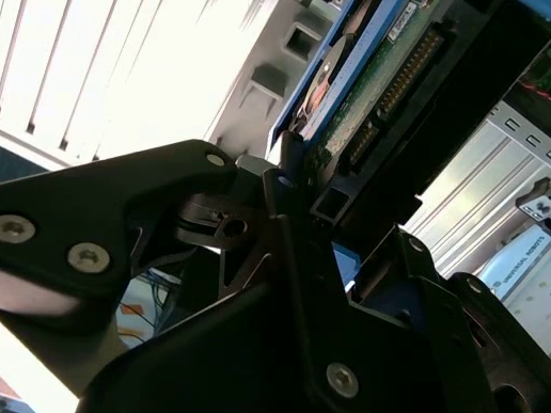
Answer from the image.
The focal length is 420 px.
Determine whether point <248, 197> or point <68, 205> is closer to the camera. -> point <68, 205>
What is the Euclidean distance between point <265, 76> and point <459, 290>, in m? -> 0.365
Depth to point <383, 112>, please. Give it in m. -> 0.110
